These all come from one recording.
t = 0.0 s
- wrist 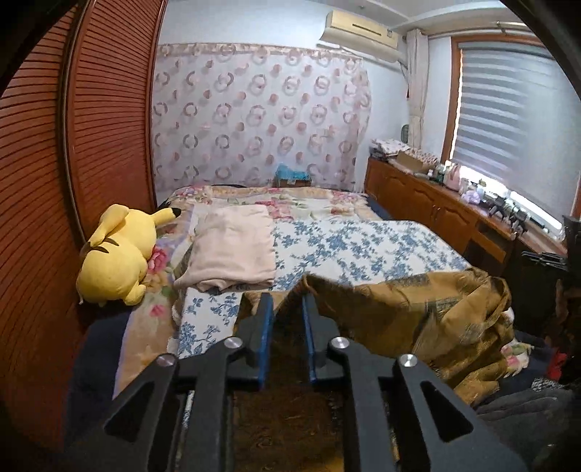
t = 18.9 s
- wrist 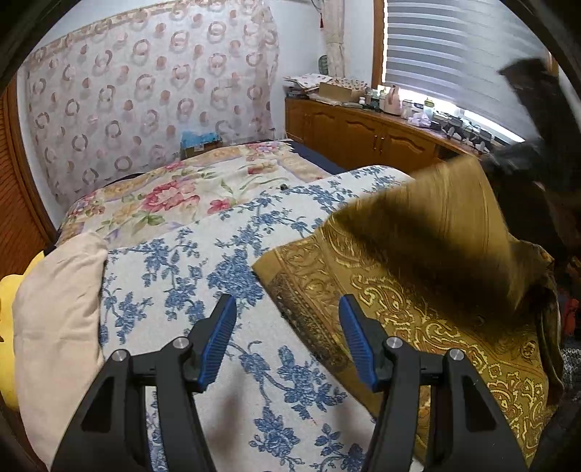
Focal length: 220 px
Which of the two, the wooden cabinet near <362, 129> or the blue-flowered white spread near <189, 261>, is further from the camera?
wooden cabinet
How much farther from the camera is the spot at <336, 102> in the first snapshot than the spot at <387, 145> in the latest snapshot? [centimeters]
69.0
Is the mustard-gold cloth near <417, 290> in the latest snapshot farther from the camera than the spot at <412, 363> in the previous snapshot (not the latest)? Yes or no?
Yes.
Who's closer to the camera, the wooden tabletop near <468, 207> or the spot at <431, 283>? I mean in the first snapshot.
spot at <431, 283>
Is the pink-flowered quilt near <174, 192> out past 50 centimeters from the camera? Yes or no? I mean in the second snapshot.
Yes.
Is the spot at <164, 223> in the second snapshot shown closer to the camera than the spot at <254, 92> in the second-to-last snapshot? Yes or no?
Yes.
